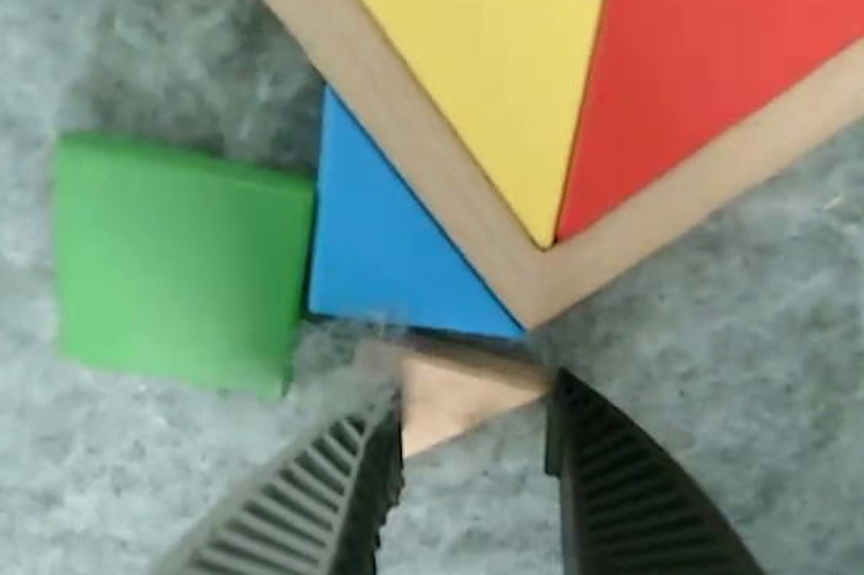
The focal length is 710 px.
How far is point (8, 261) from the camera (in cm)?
11.4
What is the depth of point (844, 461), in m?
0.13
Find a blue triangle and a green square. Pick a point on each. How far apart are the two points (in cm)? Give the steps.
Blue triangle: at (390, 236), depth ~ 9.9 cm
Green square: at (176, 260), depth ~ 9.8 cm
Offset in the image plane ~ 2.9 cm
Depth offset = 9.9 - 9.8 = 0.1 cm
Straight-line distance = sqrt(offset in the image plane**2 + depth offset**2) = sqrt(2.9**2 + 0.1**2) = 2.9 cm
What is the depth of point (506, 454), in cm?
12.2
